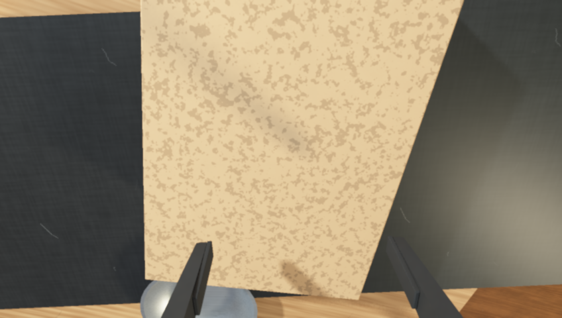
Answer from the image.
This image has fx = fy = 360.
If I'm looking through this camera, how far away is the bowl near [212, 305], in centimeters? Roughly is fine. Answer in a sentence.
The bowl near [212, 305] lies at roughly 35 cm from the camera.
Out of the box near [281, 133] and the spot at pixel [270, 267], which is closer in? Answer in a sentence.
Comparing how far the box near [281, 133] and the spot at pixel [270, 267] are from the camera, the nearer is the box near [281, 133].
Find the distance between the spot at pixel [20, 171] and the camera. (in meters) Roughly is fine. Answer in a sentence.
The distance between the lens and the spot at pixel [20, 171] is 0.28 m.
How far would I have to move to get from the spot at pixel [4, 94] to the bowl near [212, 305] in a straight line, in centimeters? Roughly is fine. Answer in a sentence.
The distance of the spot at pixel [4, 94] from the bowl near [212, 305] is about 25 cm.
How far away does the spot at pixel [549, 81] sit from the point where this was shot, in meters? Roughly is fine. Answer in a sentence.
Measured from the camera, the spot at pixel [549, 81] is 0.26 m away.
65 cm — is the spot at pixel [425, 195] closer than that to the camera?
yes
